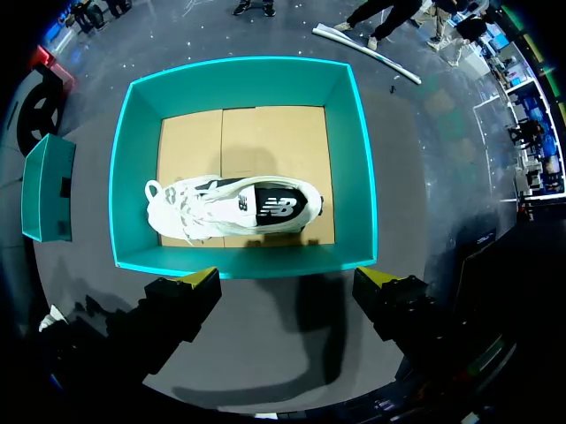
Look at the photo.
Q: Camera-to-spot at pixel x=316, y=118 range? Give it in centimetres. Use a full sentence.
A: In camera coordinates, the spot at pixel x=316, y=118 has a depth of 35.7 centimetres.
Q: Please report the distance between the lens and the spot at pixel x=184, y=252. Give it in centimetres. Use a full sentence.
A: The spot at pixel x=184, y=252 is at a depth of 27.8 centimetres.
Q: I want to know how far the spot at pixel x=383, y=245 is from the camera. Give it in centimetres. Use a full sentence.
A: The spot at pixel x=383, y=245 sits 37.0 centimetres from the camera.
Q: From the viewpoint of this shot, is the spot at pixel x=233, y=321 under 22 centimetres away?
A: No.
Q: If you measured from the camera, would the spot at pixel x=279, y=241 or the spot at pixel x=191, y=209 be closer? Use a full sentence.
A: Of the spot at pixel x=279, y=241 and the spot at pixel x=191, y=209, the camera is closer to the spot at pixel x=191, y=209.
